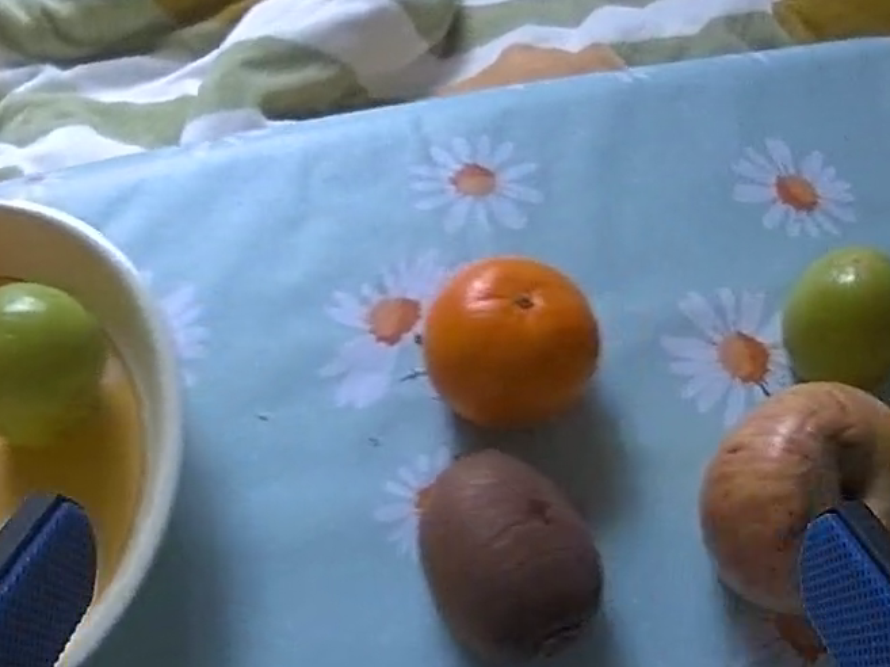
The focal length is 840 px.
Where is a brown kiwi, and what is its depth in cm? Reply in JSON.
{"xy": [507, 549], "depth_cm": 22.1}
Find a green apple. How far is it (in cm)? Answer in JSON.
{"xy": [852, 305], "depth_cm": 26.5}
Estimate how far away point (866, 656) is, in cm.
8.6
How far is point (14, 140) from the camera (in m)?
0.583
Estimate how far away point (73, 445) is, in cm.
25.7
